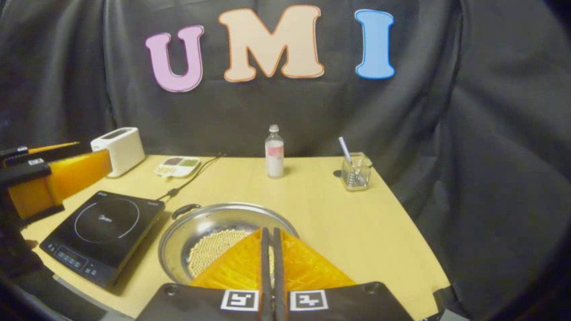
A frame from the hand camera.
More than 490 millimetres between the camera and the white toaster at (121,149)? yes
Depth to the black induction cooktop at (104,232), please. 324 millimetres
In this picture, how far from the camera is the small divided dish at (178,166)? 713 millimetres
Nearer to camera: the pot at (204,229), or the bottle at (274,151)? the pot
Where along the depth axis is the point at (444,71), counting from the camera? 667 millimetres
